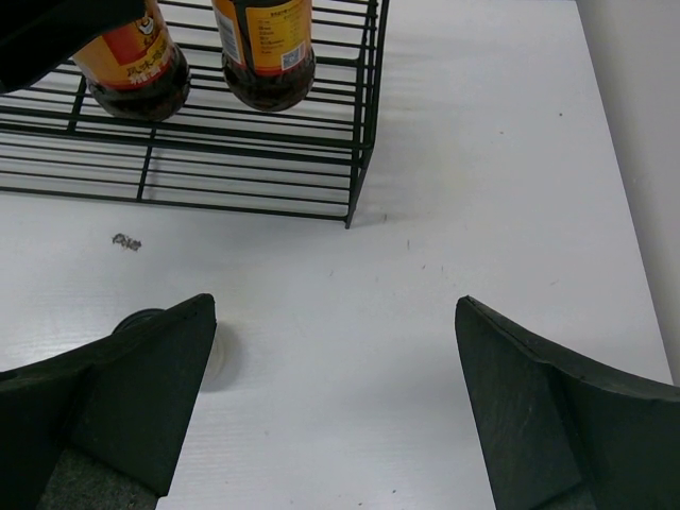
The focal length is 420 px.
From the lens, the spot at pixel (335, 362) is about 15.8 inches away.
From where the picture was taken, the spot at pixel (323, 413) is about 15.3 inches away.
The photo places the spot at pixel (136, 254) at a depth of 16.1 inches.
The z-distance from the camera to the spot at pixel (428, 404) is 15.8 inches.
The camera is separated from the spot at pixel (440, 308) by 16.8 inches.
